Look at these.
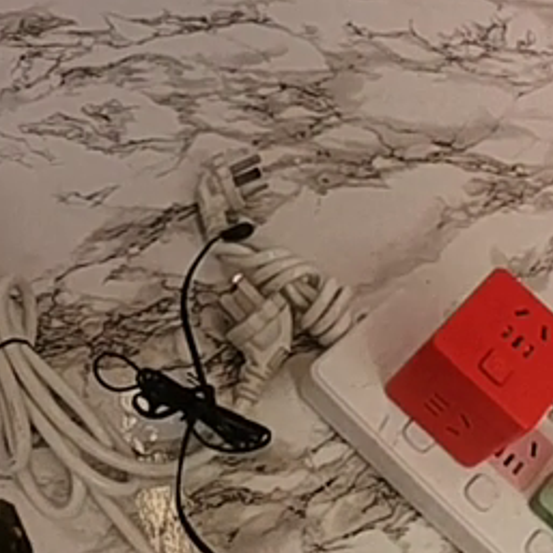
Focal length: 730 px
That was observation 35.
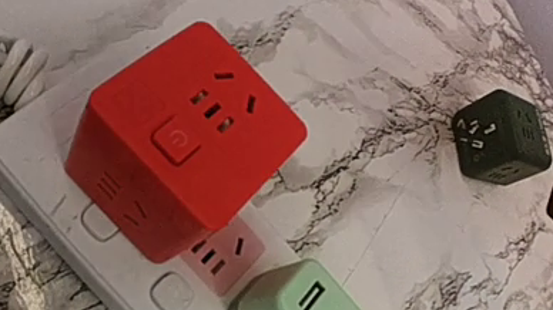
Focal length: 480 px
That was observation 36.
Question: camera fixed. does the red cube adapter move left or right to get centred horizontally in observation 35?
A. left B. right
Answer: A

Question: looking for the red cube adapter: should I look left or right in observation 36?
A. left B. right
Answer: A

